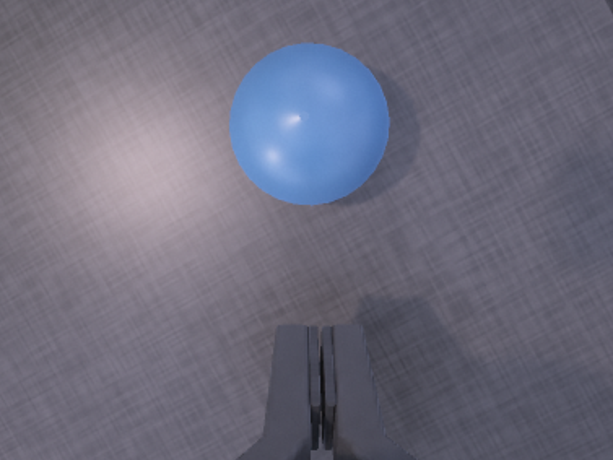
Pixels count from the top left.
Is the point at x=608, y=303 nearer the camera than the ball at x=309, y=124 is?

No.

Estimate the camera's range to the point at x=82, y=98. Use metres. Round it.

The depth is 0.17 metres.

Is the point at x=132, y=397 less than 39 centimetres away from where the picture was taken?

Yes.

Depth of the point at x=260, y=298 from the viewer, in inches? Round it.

7 inches or so.

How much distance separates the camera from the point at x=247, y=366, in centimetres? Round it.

18 centimetres from the camera.

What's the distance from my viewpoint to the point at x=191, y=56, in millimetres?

It's roughly 169 millimetres from the lens.

